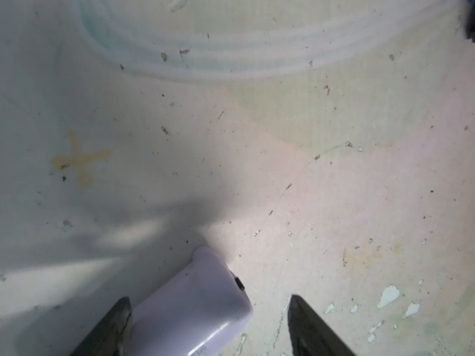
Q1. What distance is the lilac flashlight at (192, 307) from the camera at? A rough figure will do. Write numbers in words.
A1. Nine centimetres

